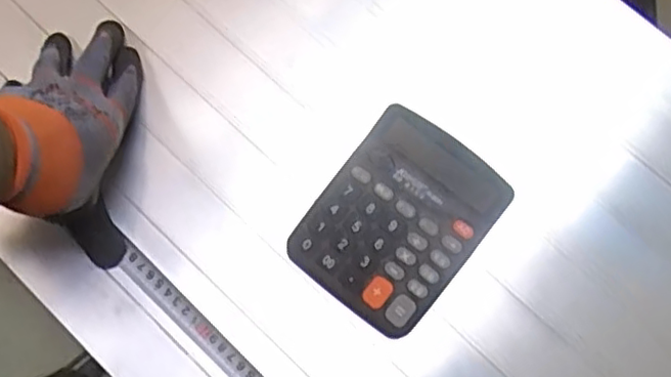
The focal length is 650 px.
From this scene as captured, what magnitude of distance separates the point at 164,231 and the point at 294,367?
15.4 centimetres

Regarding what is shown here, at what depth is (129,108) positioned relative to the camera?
51.3cm

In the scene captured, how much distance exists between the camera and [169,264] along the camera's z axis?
53.4cm

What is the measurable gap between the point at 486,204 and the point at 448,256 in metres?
0.048

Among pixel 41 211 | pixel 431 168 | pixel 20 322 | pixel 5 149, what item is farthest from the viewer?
pixel 20 322

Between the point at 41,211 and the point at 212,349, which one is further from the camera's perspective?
the point at 212,349

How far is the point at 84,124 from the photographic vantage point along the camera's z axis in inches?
17.53

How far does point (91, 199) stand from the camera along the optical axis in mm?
460

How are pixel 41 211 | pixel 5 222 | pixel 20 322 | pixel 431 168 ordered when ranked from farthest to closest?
pixel 20 322
pixel 5 222
pixel 431 168
pixel 41 211

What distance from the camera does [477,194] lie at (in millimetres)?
483

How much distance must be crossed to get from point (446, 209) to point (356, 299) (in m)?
0.095

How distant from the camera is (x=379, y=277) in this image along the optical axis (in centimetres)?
48.7

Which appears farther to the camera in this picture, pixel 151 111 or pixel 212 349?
pixel 151 111

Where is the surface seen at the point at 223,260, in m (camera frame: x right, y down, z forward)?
(-0.094, 0.060, 0.547)

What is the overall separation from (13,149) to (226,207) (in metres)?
0.187

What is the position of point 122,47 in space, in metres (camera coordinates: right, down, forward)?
(-0.176, -0.116, 0.539)

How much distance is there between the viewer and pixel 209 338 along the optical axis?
498mm

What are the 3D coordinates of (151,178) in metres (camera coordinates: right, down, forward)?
(-0.150, -0.008, 0.532)

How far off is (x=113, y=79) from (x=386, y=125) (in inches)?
8.74

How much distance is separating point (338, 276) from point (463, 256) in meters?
0.095

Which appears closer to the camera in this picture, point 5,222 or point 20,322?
point 5,222

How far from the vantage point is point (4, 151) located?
1.295ft

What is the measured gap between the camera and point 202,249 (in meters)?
0.546
